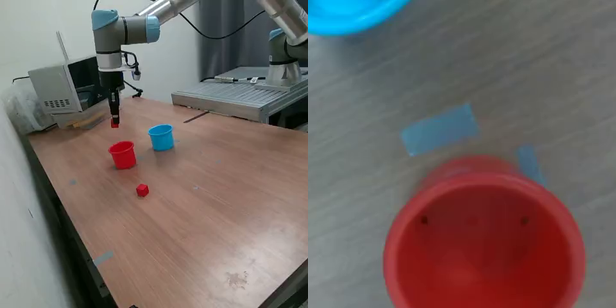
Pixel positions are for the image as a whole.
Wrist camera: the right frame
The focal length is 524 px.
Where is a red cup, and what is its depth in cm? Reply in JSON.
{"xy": [483, 248], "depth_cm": 32.0}
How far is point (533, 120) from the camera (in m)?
0.301
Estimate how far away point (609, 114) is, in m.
0.296
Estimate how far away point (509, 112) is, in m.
0.300
